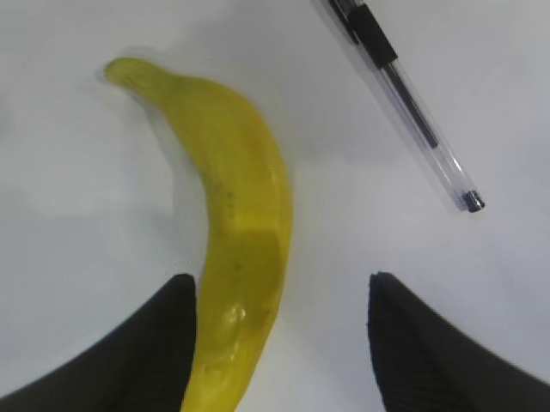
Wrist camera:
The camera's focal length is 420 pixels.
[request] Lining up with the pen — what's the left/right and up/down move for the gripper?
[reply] Right 3.4 cm, then up 7.8 cm
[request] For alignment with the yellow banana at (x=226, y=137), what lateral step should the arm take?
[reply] Left 2.2 cm
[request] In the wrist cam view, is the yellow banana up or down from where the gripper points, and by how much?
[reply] Up 3.3 cm
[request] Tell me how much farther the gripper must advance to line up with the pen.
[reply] About 11.1 cm
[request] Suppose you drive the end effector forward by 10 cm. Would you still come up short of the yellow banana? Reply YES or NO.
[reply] NO
